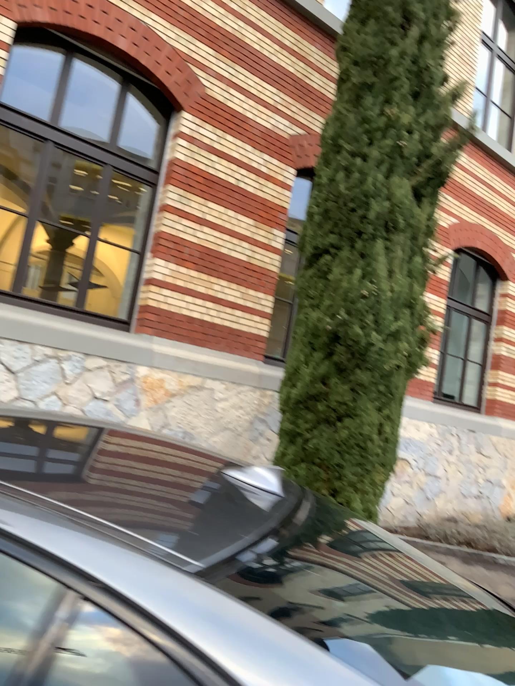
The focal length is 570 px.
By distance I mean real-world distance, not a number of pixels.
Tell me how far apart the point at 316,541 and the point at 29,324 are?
4.35 m

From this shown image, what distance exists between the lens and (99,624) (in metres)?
0.80

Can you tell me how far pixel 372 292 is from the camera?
4.97 metres

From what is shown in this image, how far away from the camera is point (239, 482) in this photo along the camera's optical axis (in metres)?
1.37

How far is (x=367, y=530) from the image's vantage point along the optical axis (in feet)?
4.83

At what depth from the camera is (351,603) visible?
1.25 m

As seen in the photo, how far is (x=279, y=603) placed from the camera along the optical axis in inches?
35.3

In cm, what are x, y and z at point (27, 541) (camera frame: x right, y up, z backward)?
(-35, -31, -86)

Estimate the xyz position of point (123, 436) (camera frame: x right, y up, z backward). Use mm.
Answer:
(-320, -244, -1376)

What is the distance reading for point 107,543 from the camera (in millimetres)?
891

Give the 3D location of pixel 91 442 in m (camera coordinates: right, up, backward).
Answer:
(-0.37, -0.24, -1.26)

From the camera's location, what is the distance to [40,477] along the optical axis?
41.3 inches

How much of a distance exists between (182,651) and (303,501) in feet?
2.10

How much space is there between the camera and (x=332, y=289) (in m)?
4.98

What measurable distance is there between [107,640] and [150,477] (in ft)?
1.38
